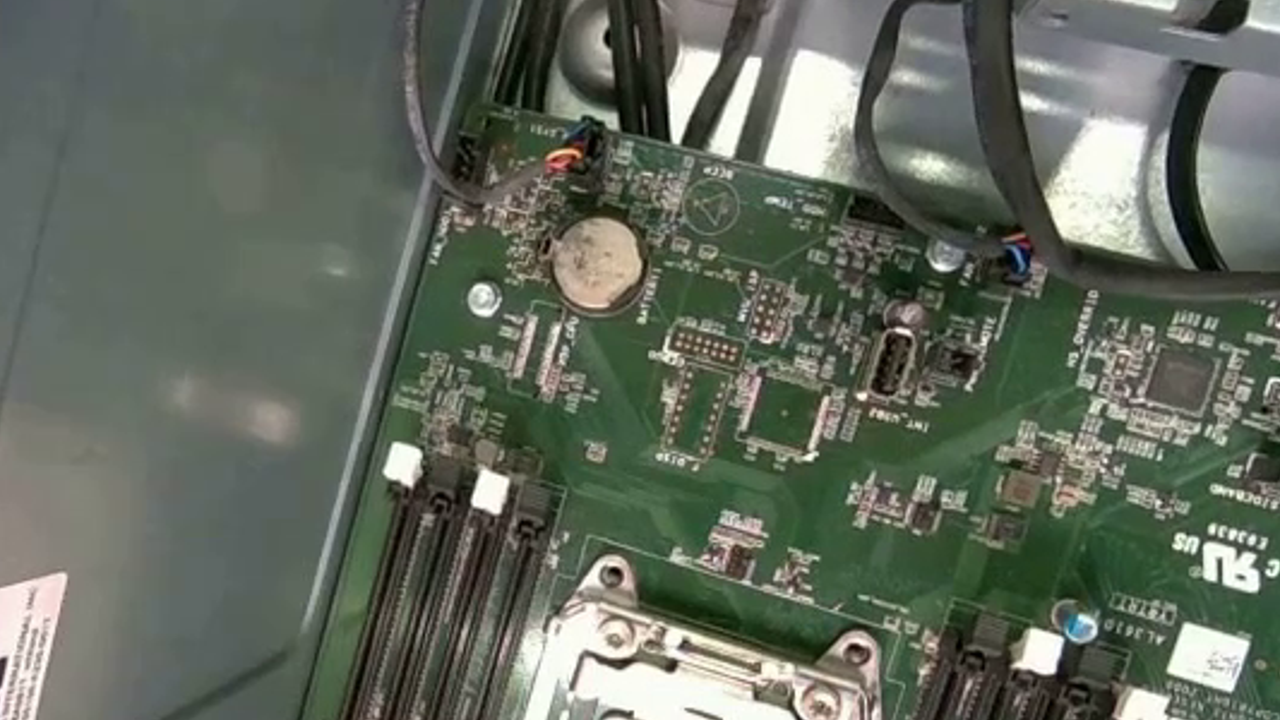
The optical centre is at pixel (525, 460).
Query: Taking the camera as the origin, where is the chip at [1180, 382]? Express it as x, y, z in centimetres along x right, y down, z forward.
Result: (13.3, -1.6, 19.2)
